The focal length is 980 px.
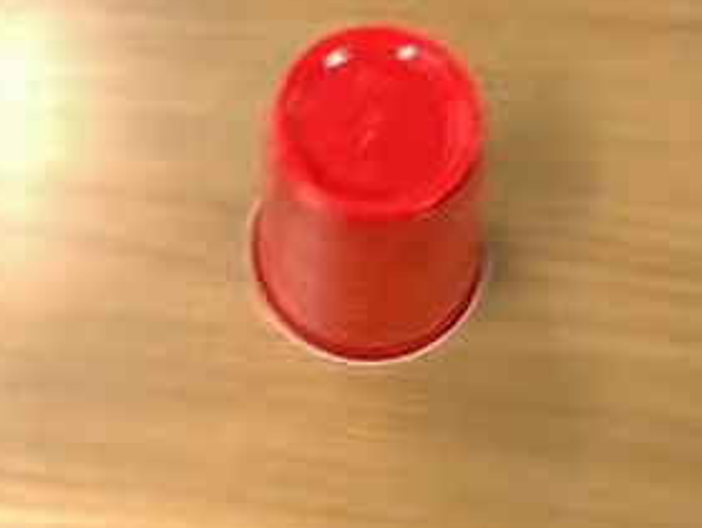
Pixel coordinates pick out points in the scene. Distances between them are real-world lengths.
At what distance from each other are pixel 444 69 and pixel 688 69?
17.4 centimetres

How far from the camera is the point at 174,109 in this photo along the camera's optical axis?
41.4 centimetres

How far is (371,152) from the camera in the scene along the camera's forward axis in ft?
0.939

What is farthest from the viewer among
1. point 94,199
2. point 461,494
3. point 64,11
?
point 64,11

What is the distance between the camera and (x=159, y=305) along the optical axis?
0.388 m

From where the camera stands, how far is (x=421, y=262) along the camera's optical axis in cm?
31.5

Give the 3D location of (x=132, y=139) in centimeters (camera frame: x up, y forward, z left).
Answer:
(5.2, 41.0, 9.1)

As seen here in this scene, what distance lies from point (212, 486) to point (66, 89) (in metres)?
0.180

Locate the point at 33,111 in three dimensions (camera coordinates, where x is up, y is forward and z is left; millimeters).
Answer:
(64, 414, 134)

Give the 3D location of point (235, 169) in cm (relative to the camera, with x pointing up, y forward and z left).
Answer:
(3.9, 40.6, 4.8)

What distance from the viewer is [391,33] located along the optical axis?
296 millimetres

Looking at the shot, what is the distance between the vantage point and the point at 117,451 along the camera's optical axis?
1.217 ft

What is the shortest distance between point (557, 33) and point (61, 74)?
0.695 feet

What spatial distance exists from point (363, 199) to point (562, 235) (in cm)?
14.2

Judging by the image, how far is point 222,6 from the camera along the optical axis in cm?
42.9

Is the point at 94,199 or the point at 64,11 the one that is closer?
the point at 94,199

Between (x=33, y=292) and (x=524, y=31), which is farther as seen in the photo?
(x=524, y=31)

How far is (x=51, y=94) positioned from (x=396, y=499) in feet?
0.727

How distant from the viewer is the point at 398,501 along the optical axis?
366 millimetres

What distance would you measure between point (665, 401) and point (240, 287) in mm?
172

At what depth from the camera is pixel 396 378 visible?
14.95 inches

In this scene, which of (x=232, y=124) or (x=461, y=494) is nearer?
(x=461, y=494)

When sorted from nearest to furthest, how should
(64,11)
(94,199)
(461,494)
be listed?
(461,494) < (94,199) < (64,11)
